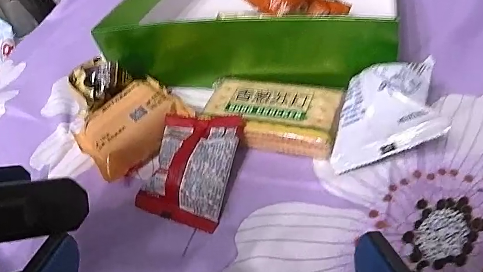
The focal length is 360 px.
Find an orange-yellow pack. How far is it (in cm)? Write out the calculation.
Pixel: (127, 122)
Edge pixels: (91, 159), (172, 94)
Size in the image = sqrt((172 - 91)**2 + (159 - 94)**2) = 104 px
Actual size ~ 8.2 cm
Distance = focal length * actual size / size in the image = 360 * 8.2 / 104 = 28.4 cm
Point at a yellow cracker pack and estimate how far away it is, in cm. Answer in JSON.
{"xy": [281, 108], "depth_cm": 25.0}
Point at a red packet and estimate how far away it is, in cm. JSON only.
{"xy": [194, 169], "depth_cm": 22.5}
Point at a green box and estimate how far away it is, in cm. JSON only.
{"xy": [249, 50], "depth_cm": 26.6}
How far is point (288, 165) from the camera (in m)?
0.234
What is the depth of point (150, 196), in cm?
23.5
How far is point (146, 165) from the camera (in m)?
0.268
